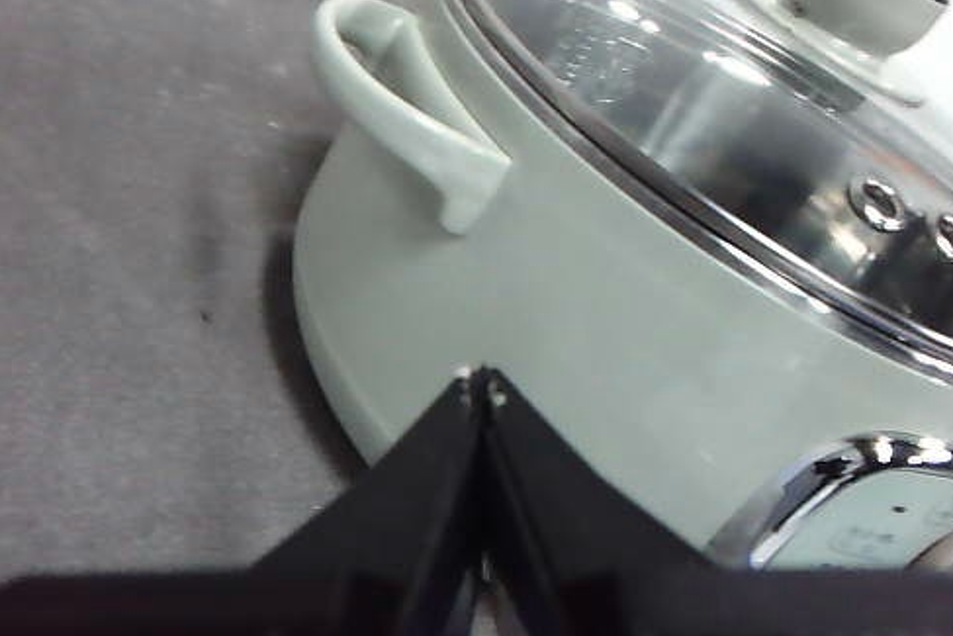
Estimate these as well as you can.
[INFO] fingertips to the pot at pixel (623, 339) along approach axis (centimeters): 6.1
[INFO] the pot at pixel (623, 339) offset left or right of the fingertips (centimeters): 3.2 to the right
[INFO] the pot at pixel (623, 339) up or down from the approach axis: down
